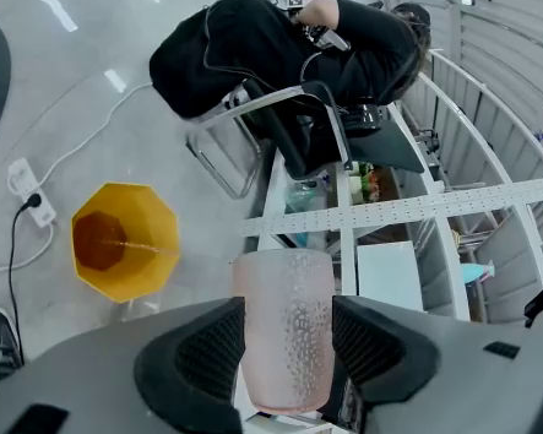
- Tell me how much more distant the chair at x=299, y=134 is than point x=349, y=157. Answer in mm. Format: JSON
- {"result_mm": 164}
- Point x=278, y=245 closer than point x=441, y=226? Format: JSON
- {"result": false}
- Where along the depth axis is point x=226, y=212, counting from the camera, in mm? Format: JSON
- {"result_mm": 952}
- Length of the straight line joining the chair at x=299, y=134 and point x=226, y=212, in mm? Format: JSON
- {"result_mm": 535}
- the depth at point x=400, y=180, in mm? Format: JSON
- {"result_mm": 1249}
